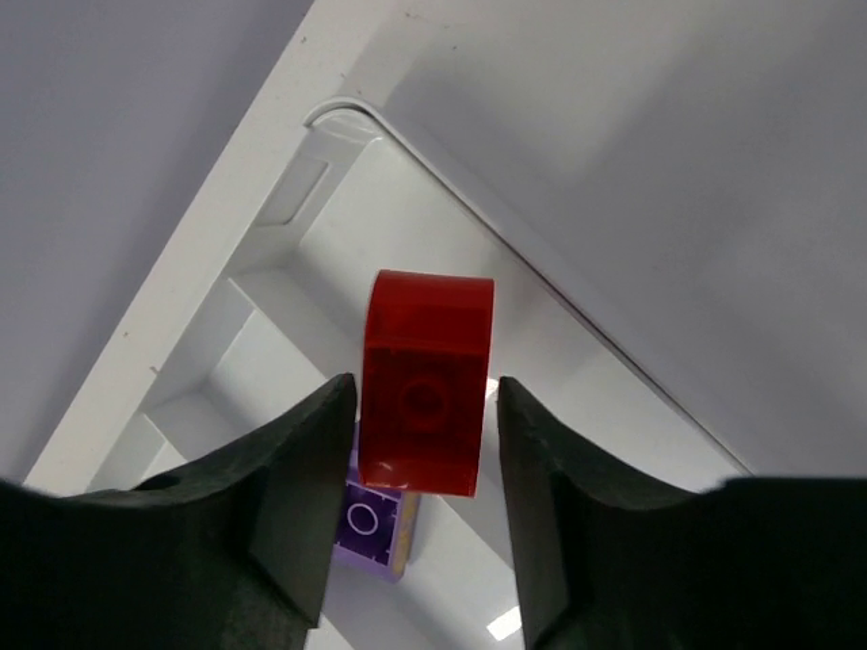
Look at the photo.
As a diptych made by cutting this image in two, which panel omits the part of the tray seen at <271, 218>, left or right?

right

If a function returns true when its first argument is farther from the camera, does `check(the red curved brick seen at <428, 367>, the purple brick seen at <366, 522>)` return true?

no

